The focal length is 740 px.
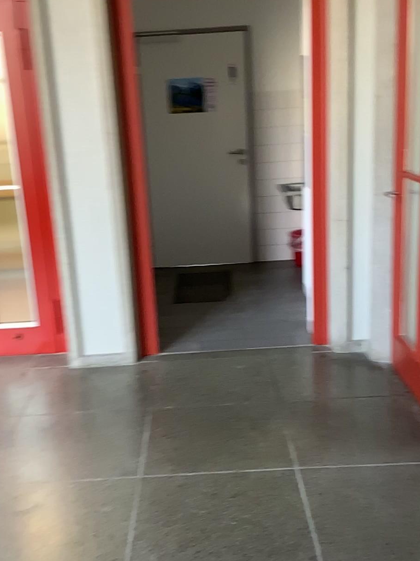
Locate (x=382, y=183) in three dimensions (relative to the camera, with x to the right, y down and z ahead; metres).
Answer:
(0.89, -0.50, 3.81)

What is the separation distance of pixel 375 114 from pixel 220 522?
7.28ft

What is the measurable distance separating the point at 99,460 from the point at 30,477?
312mm

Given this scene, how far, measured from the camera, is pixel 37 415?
3.79 meters

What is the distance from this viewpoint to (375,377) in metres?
4.06

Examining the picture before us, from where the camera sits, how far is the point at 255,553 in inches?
101

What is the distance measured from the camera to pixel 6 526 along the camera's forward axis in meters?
2.81

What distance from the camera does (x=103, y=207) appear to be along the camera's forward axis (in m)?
4.19

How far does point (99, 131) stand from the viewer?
13.4ft

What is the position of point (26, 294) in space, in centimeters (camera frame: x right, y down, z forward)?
(-115, 9, 460)

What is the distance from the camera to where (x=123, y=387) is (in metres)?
4.09

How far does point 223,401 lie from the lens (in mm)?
3850

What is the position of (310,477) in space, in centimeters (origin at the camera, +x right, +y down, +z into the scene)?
(42, 82, 305)

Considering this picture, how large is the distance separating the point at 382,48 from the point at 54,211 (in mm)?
2024

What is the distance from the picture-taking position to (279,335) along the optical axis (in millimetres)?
4863
